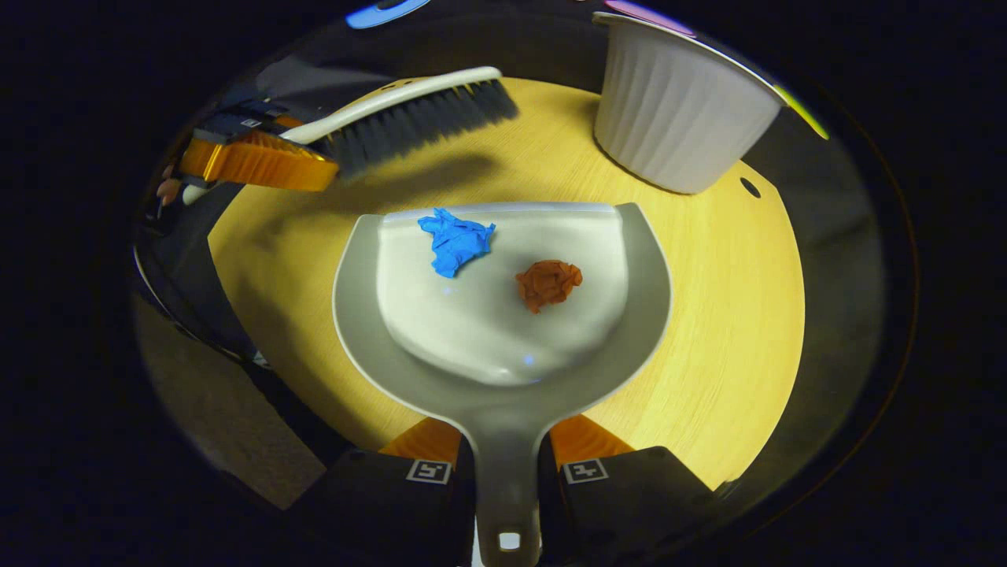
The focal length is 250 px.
(1) Quick one: is the orange scrap at 551,278 under 1.2 inches wide? Answer yes or no.
Solution: no
